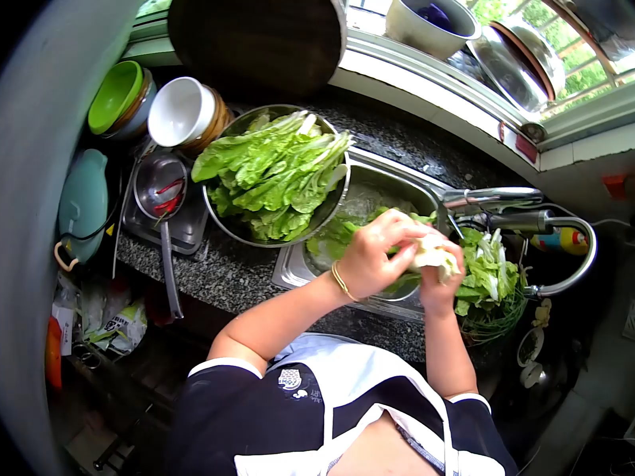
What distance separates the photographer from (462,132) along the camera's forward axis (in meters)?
0.45

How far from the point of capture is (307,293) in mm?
306

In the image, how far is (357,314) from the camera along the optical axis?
56.0 centimetres

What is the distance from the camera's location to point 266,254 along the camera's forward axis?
559 millimetres

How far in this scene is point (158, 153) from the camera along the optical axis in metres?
0.49

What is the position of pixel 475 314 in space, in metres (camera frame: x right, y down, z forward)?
(0.406, 0.196, 0.513)

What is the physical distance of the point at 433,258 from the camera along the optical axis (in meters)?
0.27

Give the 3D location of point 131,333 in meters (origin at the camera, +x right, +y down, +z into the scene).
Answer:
(-0.813, 0.392, 0.765)

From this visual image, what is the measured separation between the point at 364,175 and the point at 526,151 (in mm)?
468

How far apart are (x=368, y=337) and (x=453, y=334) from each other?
27.6 centimetres

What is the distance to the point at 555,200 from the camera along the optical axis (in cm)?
46.2

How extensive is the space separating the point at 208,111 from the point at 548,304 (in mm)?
1159

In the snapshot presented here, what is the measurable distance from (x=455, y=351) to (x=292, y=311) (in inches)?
10.44

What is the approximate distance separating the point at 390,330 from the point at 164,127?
71.2 centimetres

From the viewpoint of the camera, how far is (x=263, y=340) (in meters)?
0.31

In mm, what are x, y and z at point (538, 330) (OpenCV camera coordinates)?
(790, 329, 561)

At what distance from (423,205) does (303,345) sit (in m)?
0.51

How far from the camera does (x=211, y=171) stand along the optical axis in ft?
1.47
